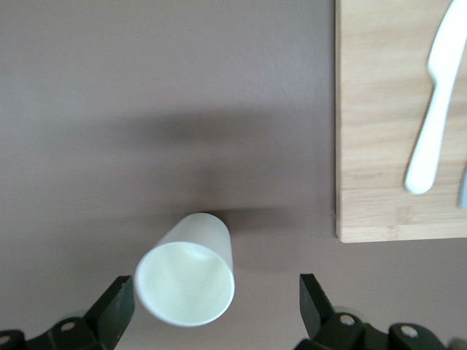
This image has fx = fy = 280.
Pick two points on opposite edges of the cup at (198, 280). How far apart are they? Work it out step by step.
Real size ≈ 7.6 cm
Edge pixels: (160, 240), (226, 308)
Size in the image = √((226 - 160)² + (308 - 240)²) = 95 px
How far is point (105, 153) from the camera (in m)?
0.275
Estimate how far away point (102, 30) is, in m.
0.246
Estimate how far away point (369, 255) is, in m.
0.285
